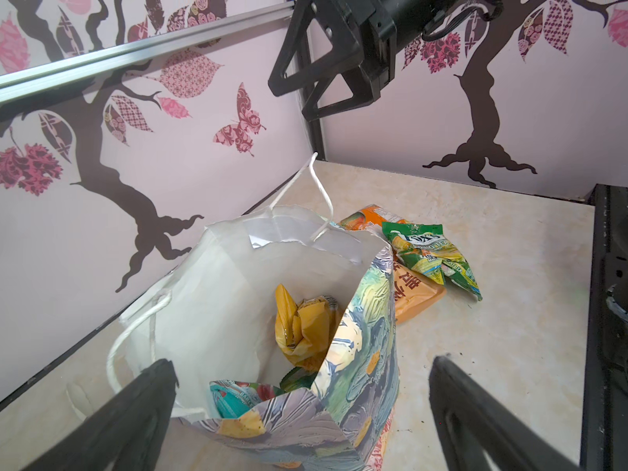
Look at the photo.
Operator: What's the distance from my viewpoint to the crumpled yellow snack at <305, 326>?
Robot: Roughly 11.9 inches
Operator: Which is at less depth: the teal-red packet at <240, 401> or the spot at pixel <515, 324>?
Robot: The teal-red packet at <240, 401>
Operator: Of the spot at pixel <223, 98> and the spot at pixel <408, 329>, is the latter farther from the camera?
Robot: No
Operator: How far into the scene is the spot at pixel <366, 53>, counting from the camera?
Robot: Roughly 9.2 inches
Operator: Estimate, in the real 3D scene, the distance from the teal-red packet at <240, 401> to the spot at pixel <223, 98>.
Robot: Roughly 25.7 inches
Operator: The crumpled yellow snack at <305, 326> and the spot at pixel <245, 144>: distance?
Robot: Roughly 23.8 inches
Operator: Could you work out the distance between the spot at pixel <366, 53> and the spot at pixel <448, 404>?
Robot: Roughly 9.8 inches
